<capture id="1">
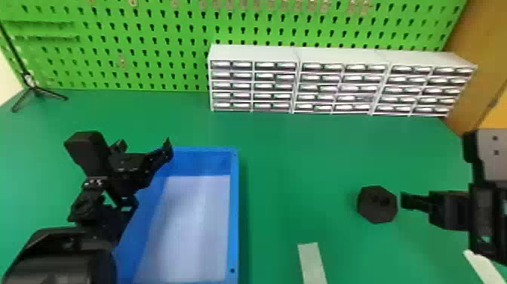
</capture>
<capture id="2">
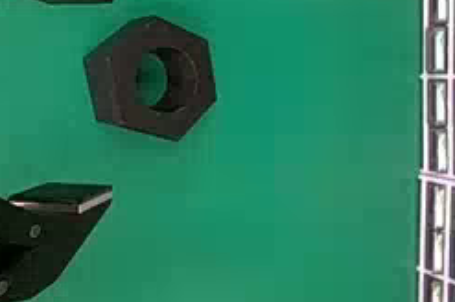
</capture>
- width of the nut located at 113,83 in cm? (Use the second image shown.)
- I'd say 9 cm.
